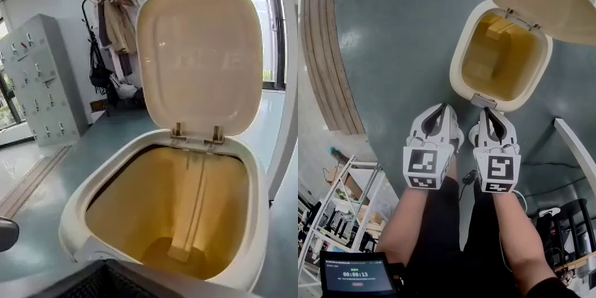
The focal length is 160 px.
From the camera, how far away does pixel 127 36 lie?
181.7 centimetres

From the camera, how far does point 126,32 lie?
179.7 cm

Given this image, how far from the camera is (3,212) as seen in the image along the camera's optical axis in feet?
2.603

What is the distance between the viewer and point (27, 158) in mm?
1999

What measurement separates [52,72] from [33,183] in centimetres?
151.2

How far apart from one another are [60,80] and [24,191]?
1.513 meters

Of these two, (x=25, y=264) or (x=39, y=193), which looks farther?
(x=39, y=193)

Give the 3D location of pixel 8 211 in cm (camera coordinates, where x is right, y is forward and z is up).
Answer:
(-97.4, 78.9, -41.4)

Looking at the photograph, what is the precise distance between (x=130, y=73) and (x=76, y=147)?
4.267ft

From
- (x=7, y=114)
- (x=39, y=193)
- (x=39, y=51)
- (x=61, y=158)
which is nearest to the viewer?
(x=39, y=193)

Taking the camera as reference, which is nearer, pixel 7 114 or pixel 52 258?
pixel 52 258

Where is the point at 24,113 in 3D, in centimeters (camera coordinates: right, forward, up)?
(-188.2, 202.5, 65.0)

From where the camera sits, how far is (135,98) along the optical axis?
6.494 feet

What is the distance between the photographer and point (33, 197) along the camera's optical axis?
76.5 cm

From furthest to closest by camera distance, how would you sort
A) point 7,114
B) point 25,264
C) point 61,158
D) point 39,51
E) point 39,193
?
point 7,114, point 39,51, point 61,158, point 39,193, point 25,264

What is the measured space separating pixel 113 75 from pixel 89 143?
3.593ft

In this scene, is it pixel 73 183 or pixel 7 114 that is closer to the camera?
pixel 73 183

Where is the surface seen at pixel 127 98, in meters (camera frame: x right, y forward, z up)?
(-0.254, 2.011, 0.636)

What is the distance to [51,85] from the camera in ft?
6.104

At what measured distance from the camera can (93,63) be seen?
6.311ft

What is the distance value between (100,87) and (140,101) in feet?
1.945

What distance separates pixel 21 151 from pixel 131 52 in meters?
2.431

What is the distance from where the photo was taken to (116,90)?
1968 mm
